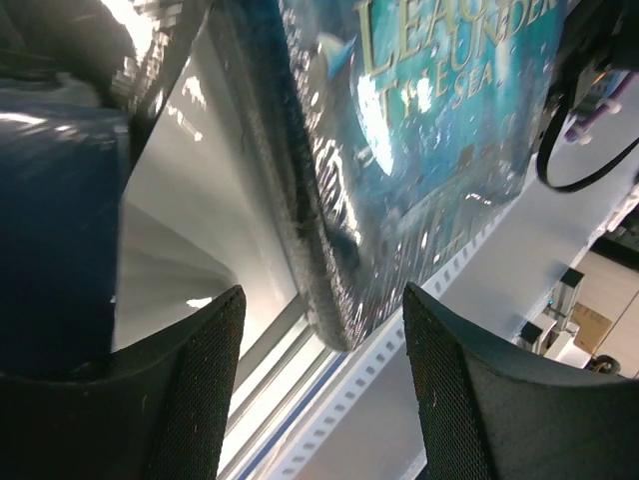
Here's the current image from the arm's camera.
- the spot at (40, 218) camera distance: 7 centimeters
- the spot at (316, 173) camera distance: 11 centimeters
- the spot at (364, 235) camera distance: 14 centimeters
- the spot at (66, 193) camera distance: 7 centimeters
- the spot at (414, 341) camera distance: 13 centimeters
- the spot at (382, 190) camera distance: 14 centimeters
